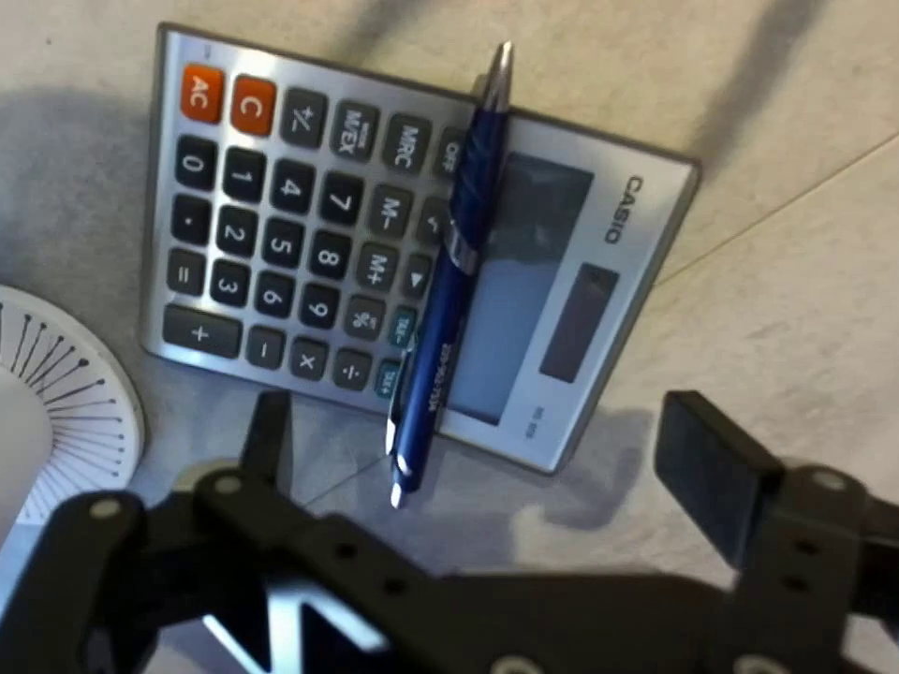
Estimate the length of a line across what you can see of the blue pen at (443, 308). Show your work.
Real size ≈ 13.5 cm
Endpoints: (391, 501), (511, 64)
Size in the image = √((511 − 391)² + (501 − 64)²) = 453 px
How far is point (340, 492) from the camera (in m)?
0.257
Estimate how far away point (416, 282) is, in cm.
19.6
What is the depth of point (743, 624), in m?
0.075
